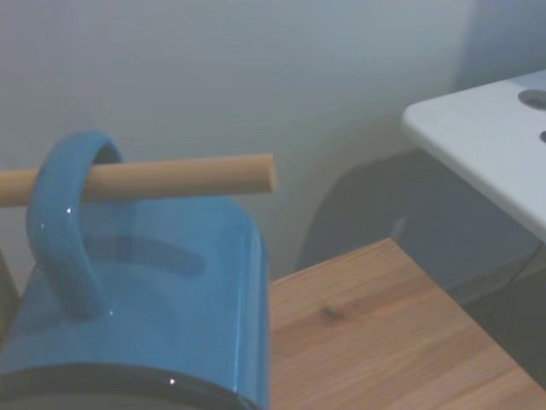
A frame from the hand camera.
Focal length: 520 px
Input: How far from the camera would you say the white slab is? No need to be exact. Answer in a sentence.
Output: It's 66 centimeters away.
